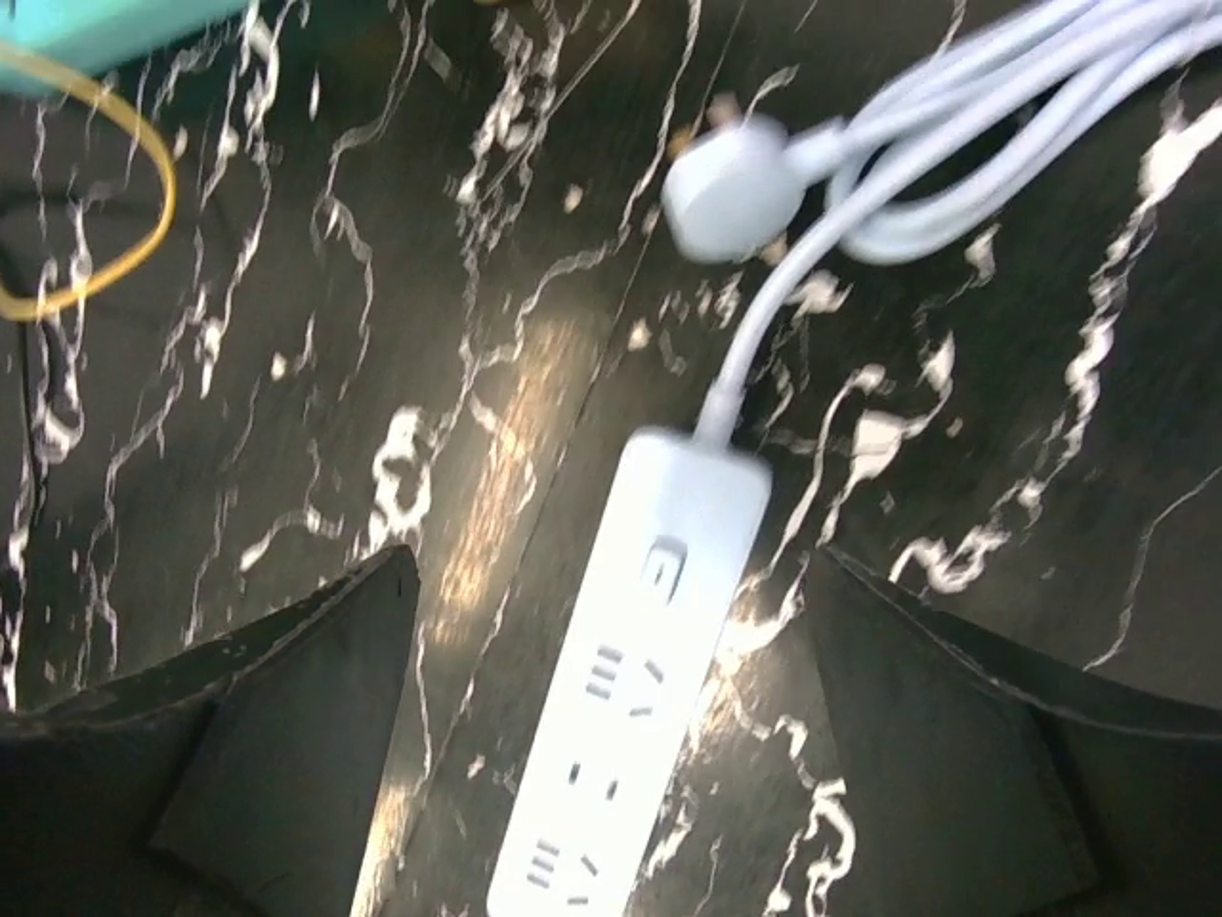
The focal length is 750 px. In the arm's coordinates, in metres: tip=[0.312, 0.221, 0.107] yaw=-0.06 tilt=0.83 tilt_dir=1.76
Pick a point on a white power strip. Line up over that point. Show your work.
White power strip: at (684, 505)
Spot straight below the gripper: (675, 517)
Error right in the picture ≈ 0.003 m
Error up in the picture ≈ 0.004 m
Picture right, in the arm's axes = (cos(yaw), sin(yaw)) = (cos(-0.06), sin(-0.06)) = (0.998, -0.060)
Picture up, in the arm's axes = (-sin(yaw), cos(yaw)) = (0.060, 0.998)
Move = error right × picture right + error up × picture up = 0.003 × (0.998, -0.060) + 0.004 × (0.060, 0.998) = (0.003, 0.004) m
Goal = tip + move = (0.312, 0.221) + (0.003, 0.004) = (0.315, 0.225) m
Distance to move = √(0.003² + 0.004²) = 0.005 m
Lined up to begin with (within 0.02 m)? 0.005 < 0.02, so yes
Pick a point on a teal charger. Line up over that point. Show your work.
Teal charger: at (90, 37)
Spot straight below the gripper: (675, 517)
Error right in the picture ≈ -0.201 m
Error up in the picture ≈ 0.158 m
Picture right, in the arm's axes = (cos(yaw), sin(yaw)) = (cos(-0.06), sin(-0.06)) = (0.998, -0.060)
Picture up, in the arm's axes = (-sin(yaw), cos(yaw)) = (0.060, 0.998)
Move = error right × picture right + error up × picture up = -0.201 × (0.998, -0.060) + 0.158 × (0.060, 0.998) = (-0.191, 0.170) m
Goal = tip + move = (0.312, 0.221) + (-0.191, 0.170) = (0.121, 0.391) m
Distance to move = √((-0.191)² + 0.170²) = 0.256 m
Lined up to begin with (within 0.02 m)? 0.256 ≥ 0.02, so no
